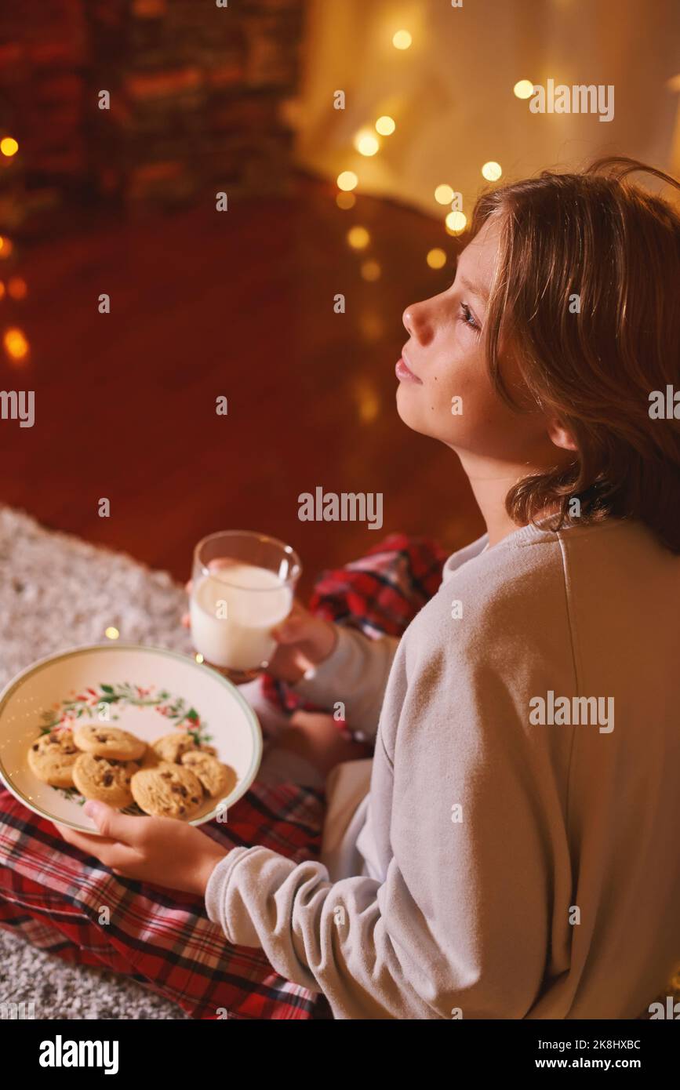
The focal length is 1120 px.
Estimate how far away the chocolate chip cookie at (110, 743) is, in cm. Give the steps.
Opposite edges: (72, 735), (147, 751)
Real span ≈ 8.0 cm
Span in the image = √((147 - 72)² + (751 - 735)²) = 77 px
Distance from the camera = focal length × real span / span in the image = 1120 × 8.0 / 77 = 116.4 cm
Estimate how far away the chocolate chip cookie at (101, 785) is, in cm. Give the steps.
Opposite edges: (72, 775), (130, 788)
Real span ≈ 6.0 cm
Span in the image = √((130 - 72)² + (788 - 775)²) = 59 px
Distance from the camera = focal length × real span / span in the image = 1120 × 6.0 / 59 = 113.9 cm
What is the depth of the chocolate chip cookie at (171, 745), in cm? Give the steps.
Opposite edges: (151, 747), (197, 747)
Real span ≈ 5.0 cm
Span in the image = 197 - 151 = 46 px
Distance from the camera = focal length × real span / span in the image = 1120 × 5.0 / 46 = 121.7 cm
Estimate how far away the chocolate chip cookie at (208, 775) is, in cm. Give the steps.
Opposite edges: (189, 750), (228, 795)
Real span ≈ 6.1 cm
Span in the image = √((228 - 189)² + (795 - 750)²) = 60 px
Distance from the camera = focal length × real span / span in the image = 1120 × 6.1 / 60 = 113.9 cm
